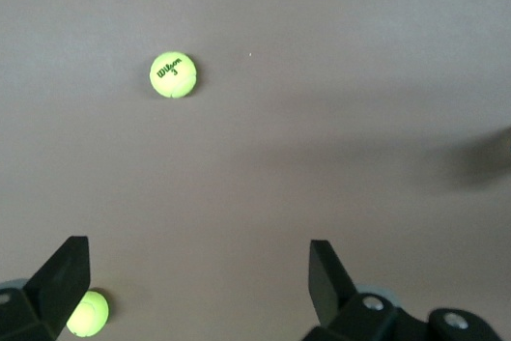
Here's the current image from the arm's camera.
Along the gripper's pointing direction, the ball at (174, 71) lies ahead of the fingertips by 15 inches.
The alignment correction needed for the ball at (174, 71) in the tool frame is 2 inches to the left and 4 inches up.
